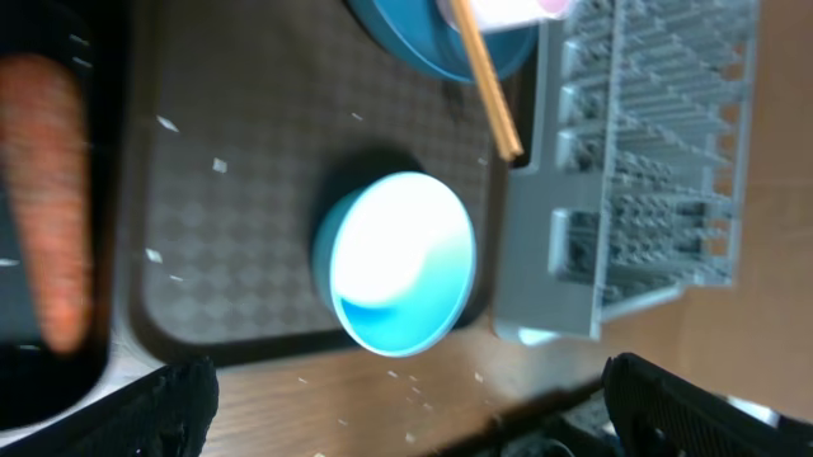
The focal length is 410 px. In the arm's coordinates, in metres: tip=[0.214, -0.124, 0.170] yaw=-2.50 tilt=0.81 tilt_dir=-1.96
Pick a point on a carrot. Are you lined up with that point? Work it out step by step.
Carrot: pixel (43, 144)
Going straight down, the gripper lands at: (191, 270)
Offset right in the image ≈ -0.059 m
Offset up in the image ≈ 0.061 m
Image right, in the arm's axes = (cos(yaw), sin(yaw)) = (cos(-2.50), sin(-2.50)) = (-0.801, -0.598)
Image up, in the arm's axes = (-sin(yaw), cos(yaw)) = (0.598, -0.801)
Move = offset right * image right + offset up * image up = -0.059 * (-0.801, -0.598) + 0.061 * (0.598, -0.801) = (0.084, -0.014) m
Goal = tip + move = (0.214, -0.124) + (0.084, -0.014) = (0.298, -0.138) m
Length of the move = sqrt(0.084^2 + (-0.014)^2) = 0.085 m
Lined up (within 0.02 m)? 0.085 >= 0.02, so no
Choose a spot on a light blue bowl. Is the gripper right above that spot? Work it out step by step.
Light blue bowl: pixel (394, 246)
Going straight down, the gripper lands at: (191, 270)
Offset right in the image ≈ 0.142 m
Offset up in the image ≈ 0.004 m
Image right, in the arm's axes = (cos(yaw), sin(yaw)) = (cos(-2.50), sin(-2.50)) = (-0.801, -0.598)
Image up, in the arm's axes = (-sin(yaw), cos(yaw)) = (0.598, -0.801)
Move = offset right * image right + offset up * image up = 0.142 * (-0.801, -0.598) + 0.004 * (0.598, -0.801) = (-0.111, -0.088) m
Goal = tip + move = (0.214, -0.124) + (-0.111, -0.088) = (0.103, -0.212) m
Length of the move = sqrt((-0.111)^2 + (-0.088)^2) = 0.142 m
Lined up (within 0.02 m)? 0.142 >= 0.02, so no
